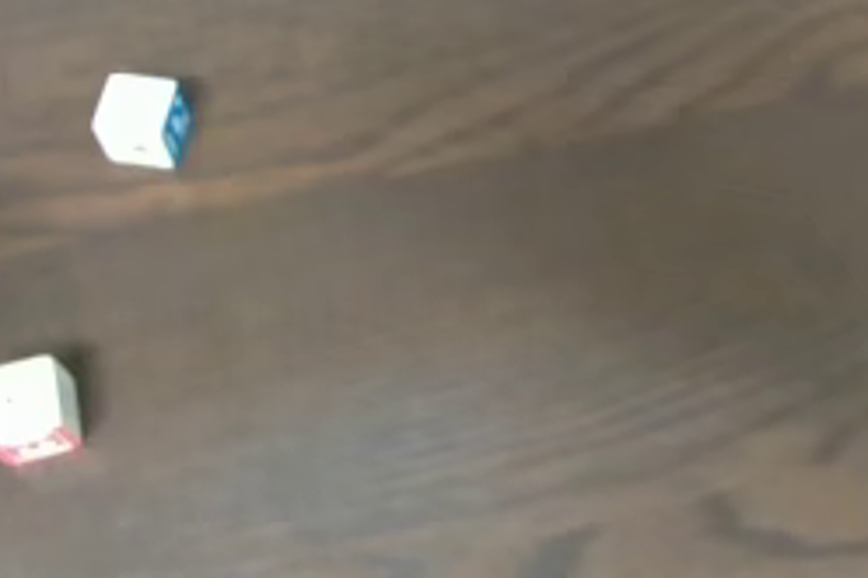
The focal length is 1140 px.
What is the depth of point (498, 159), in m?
0.537
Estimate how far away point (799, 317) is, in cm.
50.8
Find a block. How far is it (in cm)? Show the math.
Pixel: (26, 390)
Opposite edges: (14, 361), (38, 457)
Apparent span = √((38 - 14)² + (457 - 361)²) = 99 px
Physical span ≈ 3.8 cm
Distance = focal length · physical span / apparent span = 1140 · 3.8 / 99 = 43.8 cm
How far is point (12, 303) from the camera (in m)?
0.491
